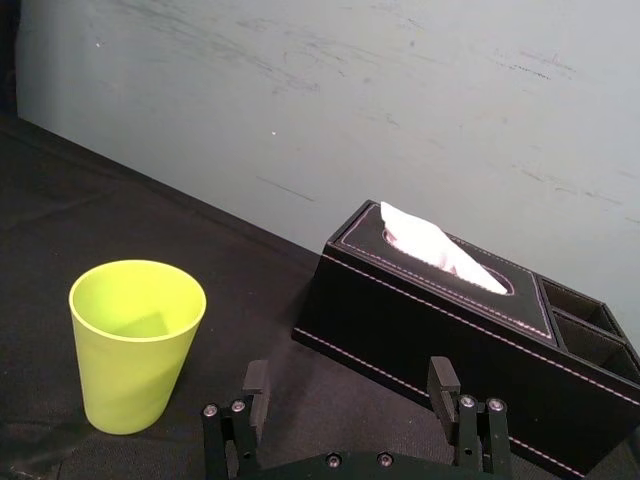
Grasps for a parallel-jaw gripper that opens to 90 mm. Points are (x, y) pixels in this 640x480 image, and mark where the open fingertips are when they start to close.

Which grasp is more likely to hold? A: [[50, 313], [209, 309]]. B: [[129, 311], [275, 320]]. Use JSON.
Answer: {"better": "A", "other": "finger_hits_object"}

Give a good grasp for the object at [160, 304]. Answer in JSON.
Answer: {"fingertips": [[43, 337], [216, 339]]}

